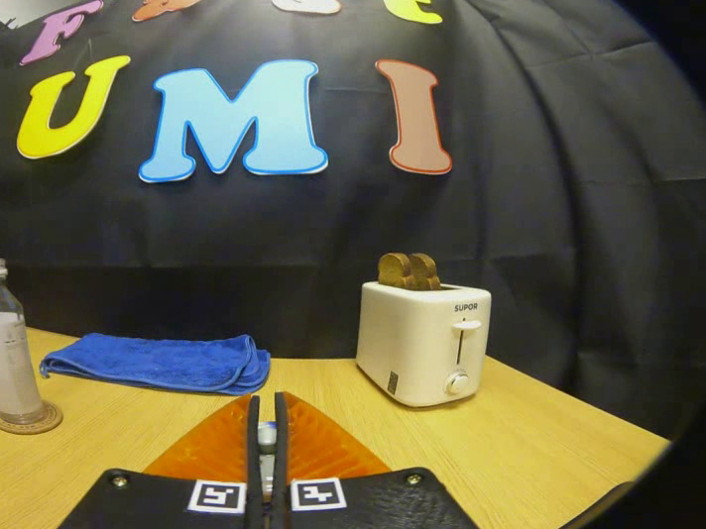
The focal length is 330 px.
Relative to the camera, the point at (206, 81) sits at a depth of 50.1 cm.
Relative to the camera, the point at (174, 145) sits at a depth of 48.6 cm.
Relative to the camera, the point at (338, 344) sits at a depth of 57.4 cm.
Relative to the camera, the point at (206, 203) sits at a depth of 50.6 cm.
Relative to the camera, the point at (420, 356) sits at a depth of 35.7 cm.
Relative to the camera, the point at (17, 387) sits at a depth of 15.1 cm.
